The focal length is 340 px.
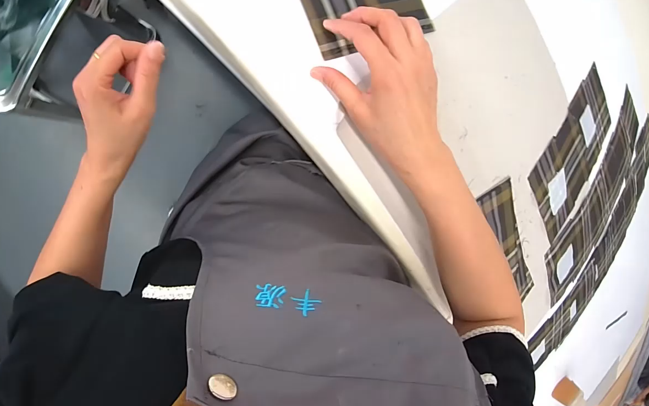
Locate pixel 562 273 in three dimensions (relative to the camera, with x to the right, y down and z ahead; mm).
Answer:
(443, 139, 500)

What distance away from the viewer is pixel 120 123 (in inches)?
8.94

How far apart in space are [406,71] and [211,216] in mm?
249

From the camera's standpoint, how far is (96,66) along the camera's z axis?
7.98 inches

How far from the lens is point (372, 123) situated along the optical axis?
0.868ft

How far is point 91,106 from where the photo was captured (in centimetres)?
20.9

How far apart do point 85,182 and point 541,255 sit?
2.022ft

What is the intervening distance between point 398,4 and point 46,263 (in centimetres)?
45.3

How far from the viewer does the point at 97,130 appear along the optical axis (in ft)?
0.73

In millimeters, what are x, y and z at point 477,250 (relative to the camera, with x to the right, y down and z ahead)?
(143, 46, 289)

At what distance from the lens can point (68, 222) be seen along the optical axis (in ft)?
0.81

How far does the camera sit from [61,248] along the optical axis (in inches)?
9.79

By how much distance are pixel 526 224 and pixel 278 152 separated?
38.5cm

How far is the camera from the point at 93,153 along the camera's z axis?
0.24m

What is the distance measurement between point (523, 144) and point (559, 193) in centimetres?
13.3

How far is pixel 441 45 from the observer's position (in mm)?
330

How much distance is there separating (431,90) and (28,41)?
61.0 cm

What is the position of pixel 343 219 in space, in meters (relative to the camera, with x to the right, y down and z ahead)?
(0.020, 0.017, 0.353)
